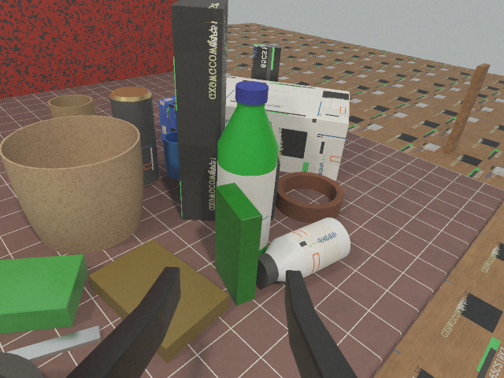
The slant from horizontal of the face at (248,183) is 90 degrees.
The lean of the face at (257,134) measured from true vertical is 25 degrees.
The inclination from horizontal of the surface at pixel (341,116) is 0 degrees.
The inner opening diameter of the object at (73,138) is 13cm.
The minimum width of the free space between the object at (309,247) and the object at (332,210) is 4cm.
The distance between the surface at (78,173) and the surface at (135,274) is 11cm.
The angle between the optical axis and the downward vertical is 58 degrees.
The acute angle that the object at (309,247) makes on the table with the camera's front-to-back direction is 54 degrees.
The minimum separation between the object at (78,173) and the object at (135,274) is 4cm.
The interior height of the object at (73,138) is 11cm.
